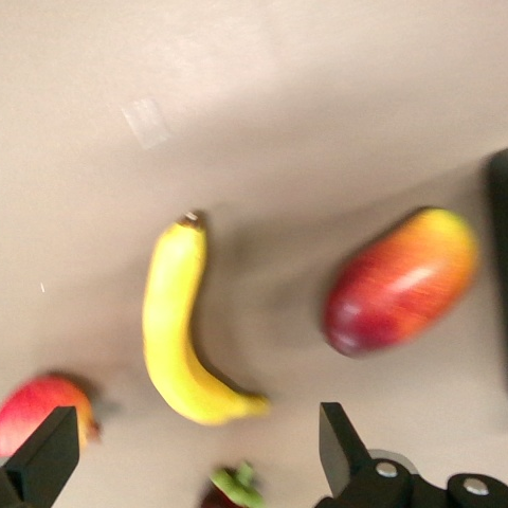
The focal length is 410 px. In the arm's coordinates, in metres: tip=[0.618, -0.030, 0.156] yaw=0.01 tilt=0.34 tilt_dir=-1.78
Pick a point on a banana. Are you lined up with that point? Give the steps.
Banana: pixel (177, 328)
Spot straight below the gripper: (228, 252)
Gap right in the image ~ -0.036 m
Gap up in the image ~ -0.047 m
Image right, in the arm's axes = (cos(yaw), sin(yaw)) = (cos(0.01), sin(0.01)) = (1.000, 0.010)
Image up, in the arm's axes = (-sin(yaw), cos(yaw)) = (-0.010, 1.000)
Move = gap right * image right + gap up * image up = -0.036 * (1.000, 0.010) + (-0.047) * (-0.010, 1.000) = (-0.036, -0.047) m
New position = tip + move = (0.618, -0.030) + (-0.036, -0.047) = (0.582, -0.077) m
Distance to move = sqrt((-0.036)**2 + (-0.047)**2) = 0.059 m
Lined up (within 0.02 m)? 0.059 >= 0.02, so no
